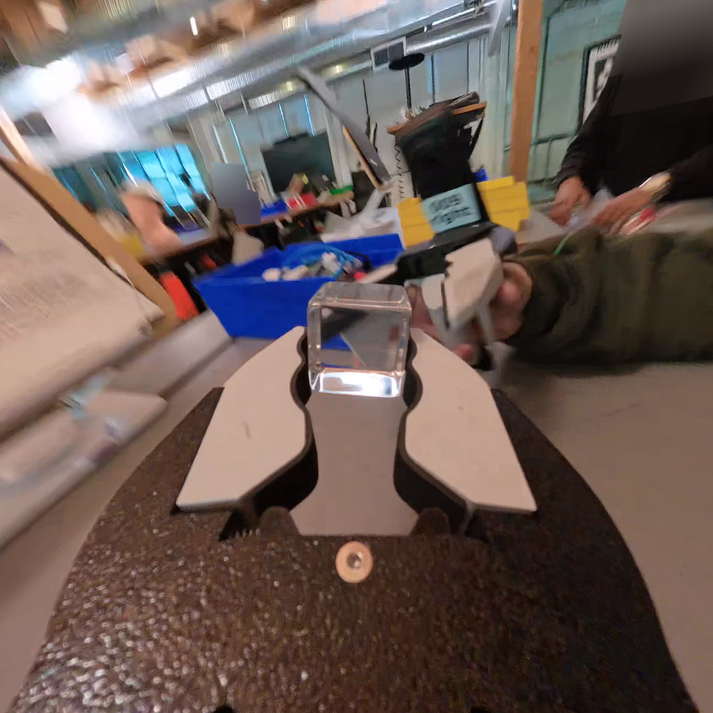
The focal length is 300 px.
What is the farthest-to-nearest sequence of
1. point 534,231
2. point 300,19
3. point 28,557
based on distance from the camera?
point 300,19 > point 534,231 > point 28,557

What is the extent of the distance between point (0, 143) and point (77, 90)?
1445 mm

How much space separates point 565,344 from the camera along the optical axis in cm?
26.3

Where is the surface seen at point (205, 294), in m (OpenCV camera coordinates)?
(-0.246, -0.101, 0.489)

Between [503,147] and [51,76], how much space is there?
584.8cm

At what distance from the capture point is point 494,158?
4577 mm

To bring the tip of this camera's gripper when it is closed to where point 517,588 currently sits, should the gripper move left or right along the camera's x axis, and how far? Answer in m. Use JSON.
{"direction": "right", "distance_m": 0.025}

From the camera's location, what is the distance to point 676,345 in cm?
25.0

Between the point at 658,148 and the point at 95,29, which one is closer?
the point at 658,148

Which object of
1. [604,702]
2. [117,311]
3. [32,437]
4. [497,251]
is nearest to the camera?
[604,702]

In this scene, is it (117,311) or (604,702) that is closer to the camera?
(604,702)

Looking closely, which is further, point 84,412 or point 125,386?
point 125,386

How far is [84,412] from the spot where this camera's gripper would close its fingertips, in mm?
444

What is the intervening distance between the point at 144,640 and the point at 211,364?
459 millimetres

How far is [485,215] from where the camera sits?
23.0cm

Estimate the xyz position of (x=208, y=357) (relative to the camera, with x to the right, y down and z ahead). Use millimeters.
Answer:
(-240, 2, 484)

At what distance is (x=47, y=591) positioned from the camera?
20.6cm

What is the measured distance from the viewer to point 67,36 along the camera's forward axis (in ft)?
10.490

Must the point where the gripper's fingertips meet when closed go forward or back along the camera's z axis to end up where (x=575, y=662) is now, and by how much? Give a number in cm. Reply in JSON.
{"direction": "back", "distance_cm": 10.4}

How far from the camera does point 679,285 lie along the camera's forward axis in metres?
0.241

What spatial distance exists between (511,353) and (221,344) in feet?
1.464

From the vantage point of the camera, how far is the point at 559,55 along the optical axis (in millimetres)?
4213

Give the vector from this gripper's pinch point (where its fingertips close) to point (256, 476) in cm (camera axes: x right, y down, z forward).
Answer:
(-2.2, 3.7, -7.7)

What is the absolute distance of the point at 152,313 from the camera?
34.1 centimetres

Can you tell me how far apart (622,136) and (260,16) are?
5842mm

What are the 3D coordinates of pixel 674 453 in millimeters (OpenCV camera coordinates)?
(206, 63, 193)

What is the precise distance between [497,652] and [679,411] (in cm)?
28.2
